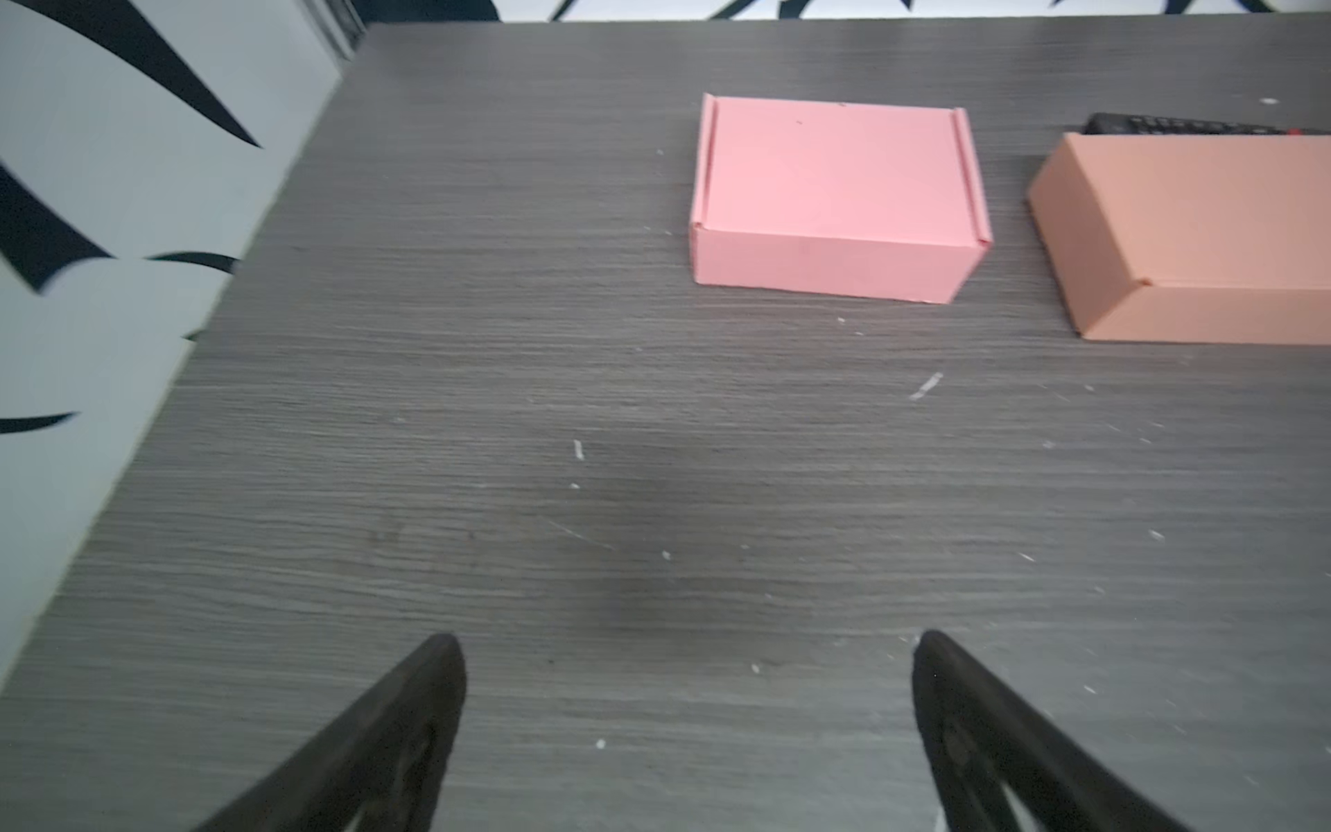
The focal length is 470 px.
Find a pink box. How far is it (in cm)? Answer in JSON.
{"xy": [839, 195], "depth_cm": 25.3}
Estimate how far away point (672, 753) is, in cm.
18.6
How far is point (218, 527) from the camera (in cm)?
23.4
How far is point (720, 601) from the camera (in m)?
0.21
